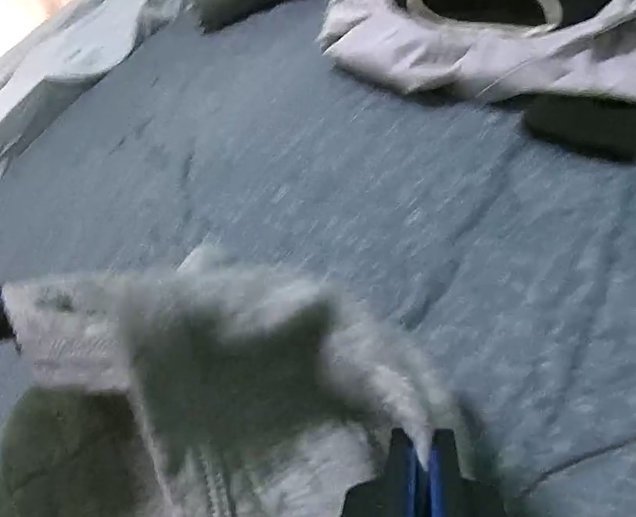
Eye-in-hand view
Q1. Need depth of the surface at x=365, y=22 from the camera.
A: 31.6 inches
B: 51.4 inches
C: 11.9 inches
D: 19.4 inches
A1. D: 19.4 inches

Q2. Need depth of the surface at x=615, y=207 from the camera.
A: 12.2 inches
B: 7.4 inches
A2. A: 12.2 inches

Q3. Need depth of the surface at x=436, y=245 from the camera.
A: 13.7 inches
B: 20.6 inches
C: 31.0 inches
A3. A: 13.7 inches

